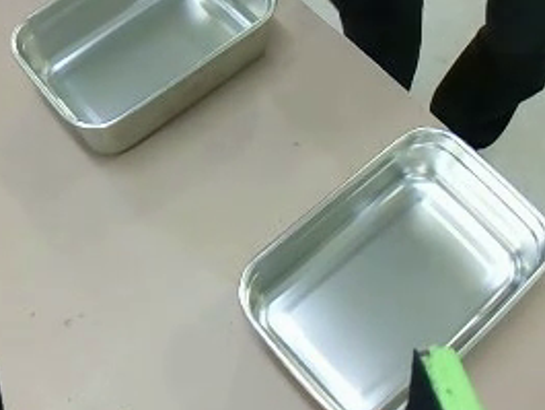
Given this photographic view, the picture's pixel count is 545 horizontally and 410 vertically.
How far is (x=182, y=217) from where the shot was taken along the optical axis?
525 mm

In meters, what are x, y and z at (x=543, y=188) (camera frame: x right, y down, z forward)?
(0.588, -0.031, 1.537)

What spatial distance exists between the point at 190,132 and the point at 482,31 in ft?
2.516

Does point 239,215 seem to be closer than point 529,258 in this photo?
No

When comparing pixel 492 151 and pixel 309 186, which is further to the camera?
pixel 492 151

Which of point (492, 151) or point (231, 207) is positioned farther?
point (492, 151)

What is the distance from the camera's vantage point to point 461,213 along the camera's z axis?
1.681 feet

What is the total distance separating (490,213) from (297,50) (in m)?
0.205

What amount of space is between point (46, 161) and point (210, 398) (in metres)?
0.220

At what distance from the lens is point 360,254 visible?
50.8cm

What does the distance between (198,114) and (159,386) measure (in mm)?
208

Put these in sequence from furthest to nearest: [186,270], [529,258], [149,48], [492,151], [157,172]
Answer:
[492,151]
[149,48]
[157,172]
[186,270]
[529,258]

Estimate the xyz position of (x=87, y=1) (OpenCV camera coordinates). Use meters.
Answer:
(-0.145, -0.162, 0.561)

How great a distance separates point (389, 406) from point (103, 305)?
20.3 centimetres

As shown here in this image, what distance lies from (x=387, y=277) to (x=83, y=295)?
0.687ft

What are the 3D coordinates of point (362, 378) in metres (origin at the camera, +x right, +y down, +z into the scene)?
(0.060, 0.112, 0.475)

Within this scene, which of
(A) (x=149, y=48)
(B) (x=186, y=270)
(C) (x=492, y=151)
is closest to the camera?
(B) (x=186, y=270)

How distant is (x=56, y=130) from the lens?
55.7 cm

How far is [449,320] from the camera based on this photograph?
0.491 metres

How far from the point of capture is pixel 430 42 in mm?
1711

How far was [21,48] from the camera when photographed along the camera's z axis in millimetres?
530

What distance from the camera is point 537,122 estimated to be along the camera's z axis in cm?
160.7

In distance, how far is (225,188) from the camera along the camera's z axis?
1.753ft
